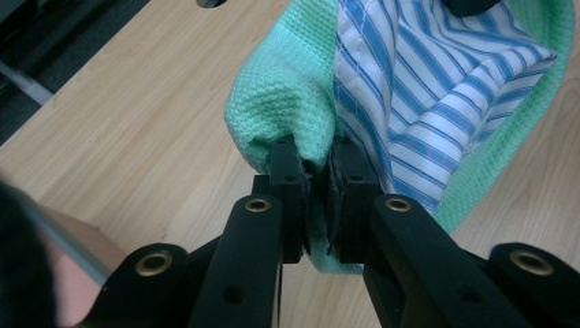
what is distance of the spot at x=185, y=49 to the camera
355 millimeters
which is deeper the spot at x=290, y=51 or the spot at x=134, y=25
The spot at x=134, y=25
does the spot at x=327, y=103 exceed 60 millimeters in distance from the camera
Yes
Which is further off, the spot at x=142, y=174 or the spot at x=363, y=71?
The spot at x=142, y=174
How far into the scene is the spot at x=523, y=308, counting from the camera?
51 millimeters
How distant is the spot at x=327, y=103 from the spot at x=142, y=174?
249 millimeters
